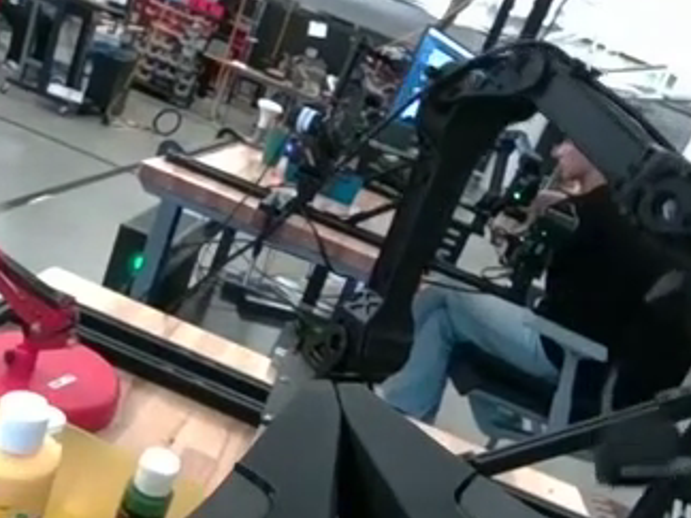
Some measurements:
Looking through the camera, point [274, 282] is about 3.00 m away.
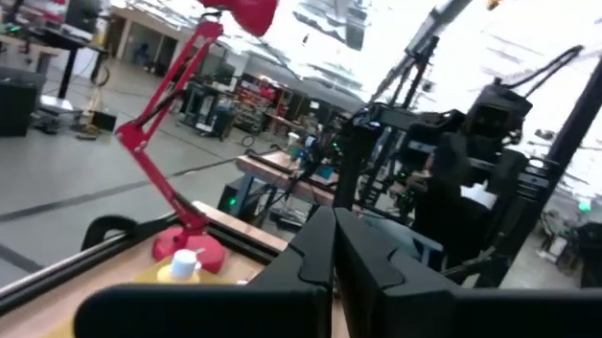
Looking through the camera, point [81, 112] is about 3.61 m away.
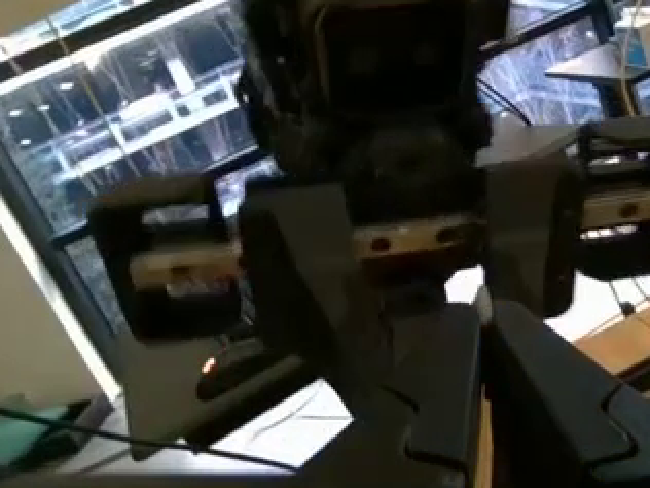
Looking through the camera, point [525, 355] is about 0.08 m away.
